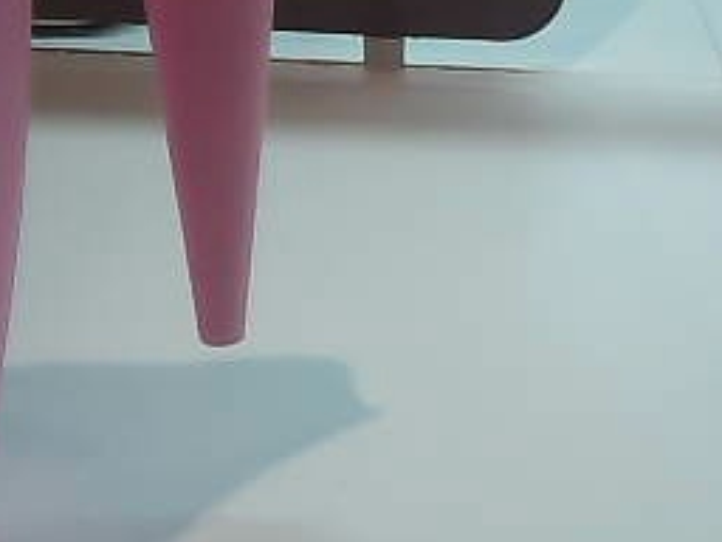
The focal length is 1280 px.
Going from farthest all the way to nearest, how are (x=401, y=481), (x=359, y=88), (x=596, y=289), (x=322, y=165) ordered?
(x=359, y=88) > (x=322, y=165) > (x=596, y=289) > (x=401, y=481)

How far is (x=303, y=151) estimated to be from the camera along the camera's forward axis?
2.069 ft

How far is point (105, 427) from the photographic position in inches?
16.82

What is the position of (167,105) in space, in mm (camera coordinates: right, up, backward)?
(-46, 40, -313)

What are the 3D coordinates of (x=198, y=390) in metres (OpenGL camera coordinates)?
(-0.054, -0.040, -0.445)

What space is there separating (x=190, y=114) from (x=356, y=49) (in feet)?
1.520

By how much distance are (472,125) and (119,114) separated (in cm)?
18.0

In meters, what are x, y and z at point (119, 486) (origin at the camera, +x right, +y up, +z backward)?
(-0.072, -0.065, -0.400)

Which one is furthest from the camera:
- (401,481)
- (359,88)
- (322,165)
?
(359,88)

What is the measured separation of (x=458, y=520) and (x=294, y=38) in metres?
0.425

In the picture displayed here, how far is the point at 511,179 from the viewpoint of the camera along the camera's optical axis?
600 mm

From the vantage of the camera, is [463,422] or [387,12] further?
[387,12]

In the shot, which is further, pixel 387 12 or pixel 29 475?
pixel 387 12

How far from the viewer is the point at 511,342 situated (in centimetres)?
47.0

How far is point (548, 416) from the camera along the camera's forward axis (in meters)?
0.429

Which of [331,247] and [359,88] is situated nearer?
[331,247]

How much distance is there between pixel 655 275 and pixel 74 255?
0.236m

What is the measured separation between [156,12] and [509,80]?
0.449 metres

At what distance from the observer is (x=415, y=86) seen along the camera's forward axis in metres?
0.714

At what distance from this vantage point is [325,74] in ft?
2.383

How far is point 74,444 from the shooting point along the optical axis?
420mm

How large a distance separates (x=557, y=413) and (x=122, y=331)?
6.42 inches

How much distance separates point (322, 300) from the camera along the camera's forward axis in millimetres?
500
